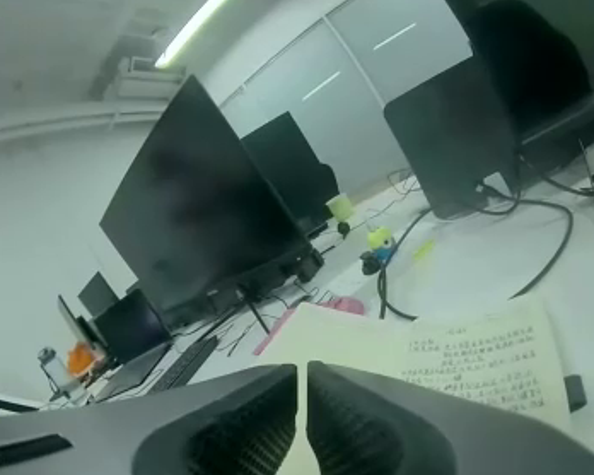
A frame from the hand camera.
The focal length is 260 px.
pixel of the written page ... (482, 361)
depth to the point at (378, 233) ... 43 centimeters
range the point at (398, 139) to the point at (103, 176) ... 352 centimeters
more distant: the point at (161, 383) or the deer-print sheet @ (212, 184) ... not in the image
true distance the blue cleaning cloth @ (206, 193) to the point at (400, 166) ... blue cleaning cloth not visible
